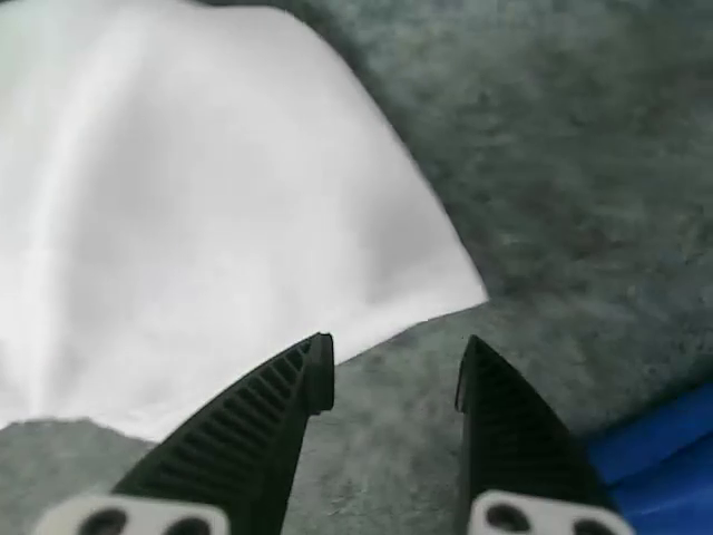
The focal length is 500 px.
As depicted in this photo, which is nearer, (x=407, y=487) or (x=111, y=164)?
(x=111, y=164)

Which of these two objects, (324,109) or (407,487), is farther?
(407,487)

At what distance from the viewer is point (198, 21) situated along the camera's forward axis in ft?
0.389

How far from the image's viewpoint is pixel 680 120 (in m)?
0.121

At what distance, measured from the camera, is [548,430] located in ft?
0.304

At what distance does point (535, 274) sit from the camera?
14.0cm

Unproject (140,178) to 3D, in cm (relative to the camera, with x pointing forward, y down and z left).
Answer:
(13.8, -2.3, 5.7)

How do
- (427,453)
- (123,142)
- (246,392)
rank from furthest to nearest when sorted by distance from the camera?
(427,453) > (123,142) > (246,392)

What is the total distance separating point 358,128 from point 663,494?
14.0cm

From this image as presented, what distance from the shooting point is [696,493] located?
0.489 feet

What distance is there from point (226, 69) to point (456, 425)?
126mm

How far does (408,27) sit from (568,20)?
35 millimetres

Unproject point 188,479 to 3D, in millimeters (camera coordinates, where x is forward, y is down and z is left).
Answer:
(82, 35, 26)

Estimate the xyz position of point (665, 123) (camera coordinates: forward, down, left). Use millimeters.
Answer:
(121, -33, -75)

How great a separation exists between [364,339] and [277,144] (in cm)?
6.3

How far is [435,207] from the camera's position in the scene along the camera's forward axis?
0.135 m

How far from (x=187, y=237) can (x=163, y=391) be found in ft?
0.193

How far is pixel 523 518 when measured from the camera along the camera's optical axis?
0.073 meters

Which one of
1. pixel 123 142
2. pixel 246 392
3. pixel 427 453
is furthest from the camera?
pixel 427 453

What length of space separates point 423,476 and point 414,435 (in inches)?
0.78

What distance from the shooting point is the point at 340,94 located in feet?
0.403

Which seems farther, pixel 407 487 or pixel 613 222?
pixel 407 487

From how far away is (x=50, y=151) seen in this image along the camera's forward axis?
13.4 centimetres
